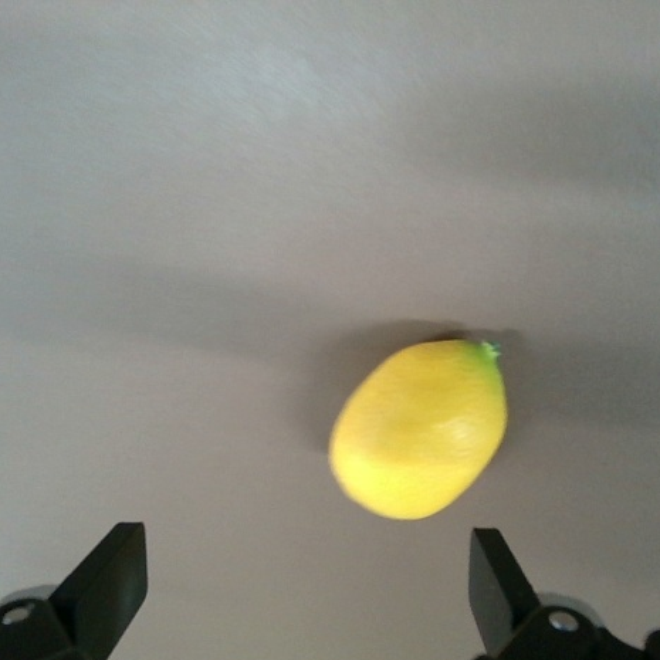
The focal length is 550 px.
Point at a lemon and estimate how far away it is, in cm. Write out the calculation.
Position in the image: (420, 430)
Edges: (372, 371), (477, 476)
Span in the image = √((477 − 372)² + (476 − 371)²) = 148 px
Actual span ≈ 6.2 cm
Depth = focal length × actual span / span in the image = 550 × 6.2 / 148 = 23.0 cm
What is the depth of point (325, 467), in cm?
29.2
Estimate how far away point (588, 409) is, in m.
0.25
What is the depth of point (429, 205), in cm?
23.2
